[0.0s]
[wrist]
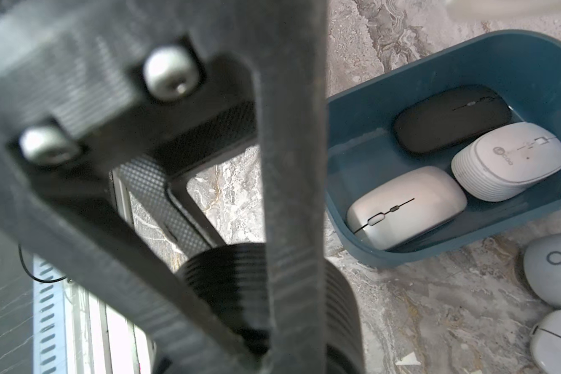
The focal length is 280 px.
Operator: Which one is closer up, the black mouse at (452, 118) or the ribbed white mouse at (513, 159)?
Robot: The ribbed white mouse
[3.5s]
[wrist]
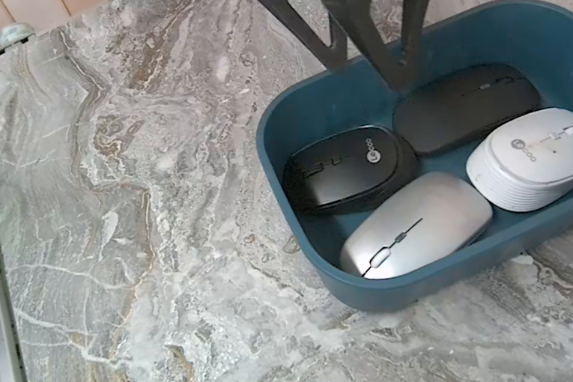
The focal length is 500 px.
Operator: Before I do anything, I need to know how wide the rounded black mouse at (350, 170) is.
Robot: Roughly 5.9 centimeters
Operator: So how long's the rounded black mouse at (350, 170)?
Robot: Roughly 9.8 centimeters
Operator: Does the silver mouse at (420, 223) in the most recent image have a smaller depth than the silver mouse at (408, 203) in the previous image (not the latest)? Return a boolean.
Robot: False
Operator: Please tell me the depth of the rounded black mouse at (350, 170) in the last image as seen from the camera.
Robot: Roughly 36.6 centimeters
